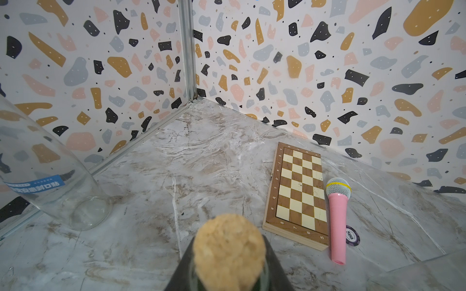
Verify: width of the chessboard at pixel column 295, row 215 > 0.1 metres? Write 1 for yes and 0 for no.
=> 1
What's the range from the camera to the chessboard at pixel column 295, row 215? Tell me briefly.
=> 0.330 metres.
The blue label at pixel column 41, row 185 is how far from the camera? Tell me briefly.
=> Close to 0.209 metres.
